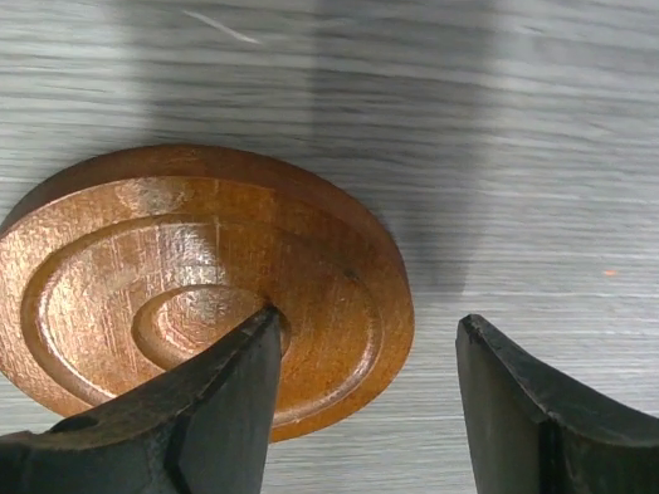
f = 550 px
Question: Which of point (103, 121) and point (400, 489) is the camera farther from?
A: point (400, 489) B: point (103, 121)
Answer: A

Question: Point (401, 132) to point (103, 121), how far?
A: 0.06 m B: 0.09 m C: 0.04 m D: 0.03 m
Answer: A

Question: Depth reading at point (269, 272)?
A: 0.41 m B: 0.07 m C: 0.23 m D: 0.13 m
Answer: D

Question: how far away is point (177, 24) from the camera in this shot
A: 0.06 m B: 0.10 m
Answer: B

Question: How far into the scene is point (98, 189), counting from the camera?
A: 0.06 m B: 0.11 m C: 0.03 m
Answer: B

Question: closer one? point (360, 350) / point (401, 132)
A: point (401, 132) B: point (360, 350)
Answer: A

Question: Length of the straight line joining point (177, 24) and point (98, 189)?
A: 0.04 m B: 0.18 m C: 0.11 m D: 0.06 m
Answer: A

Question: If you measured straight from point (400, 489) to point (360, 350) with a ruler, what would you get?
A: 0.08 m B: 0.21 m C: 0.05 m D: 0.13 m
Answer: D

